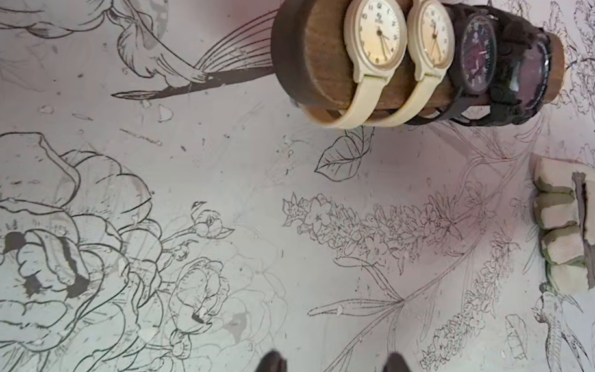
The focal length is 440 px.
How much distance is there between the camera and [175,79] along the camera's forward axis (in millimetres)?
217

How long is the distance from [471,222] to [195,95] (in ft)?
0.84

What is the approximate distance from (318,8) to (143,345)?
0.15 meters

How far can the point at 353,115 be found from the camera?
18.1 cm

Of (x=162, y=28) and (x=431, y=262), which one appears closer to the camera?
(x=162, y=28)

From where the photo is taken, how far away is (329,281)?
0.883ft

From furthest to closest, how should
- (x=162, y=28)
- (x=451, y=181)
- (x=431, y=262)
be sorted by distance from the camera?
(x=451, y=181) > (x=431, y=262) > (x=162, y=28)

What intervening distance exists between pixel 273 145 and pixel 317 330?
0.337ft

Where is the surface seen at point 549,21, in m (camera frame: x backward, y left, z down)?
(-0.497, -0.312, -0.192)

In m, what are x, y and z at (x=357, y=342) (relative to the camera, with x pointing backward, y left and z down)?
(-0.281, -0.038, 0.089)

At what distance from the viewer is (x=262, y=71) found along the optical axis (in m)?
0.25

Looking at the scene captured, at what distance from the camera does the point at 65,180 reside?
189 millimetres

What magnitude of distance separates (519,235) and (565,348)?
0.14 metres

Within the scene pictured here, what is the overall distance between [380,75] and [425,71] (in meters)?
0.03

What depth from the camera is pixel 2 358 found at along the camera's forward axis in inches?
6.97

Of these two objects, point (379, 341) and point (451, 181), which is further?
point (451, 181)

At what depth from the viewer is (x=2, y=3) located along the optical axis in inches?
6.95

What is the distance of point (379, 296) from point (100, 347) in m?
0.17

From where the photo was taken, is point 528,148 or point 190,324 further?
point 528,148

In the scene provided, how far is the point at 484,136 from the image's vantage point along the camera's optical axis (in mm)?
388

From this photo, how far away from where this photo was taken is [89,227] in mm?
194

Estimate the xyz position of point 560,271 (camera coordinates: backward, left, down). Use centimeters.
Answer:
(-44.1, -27.3, 8.2)

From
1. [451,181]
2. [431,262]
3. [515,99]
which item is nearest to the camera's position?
[515,99]
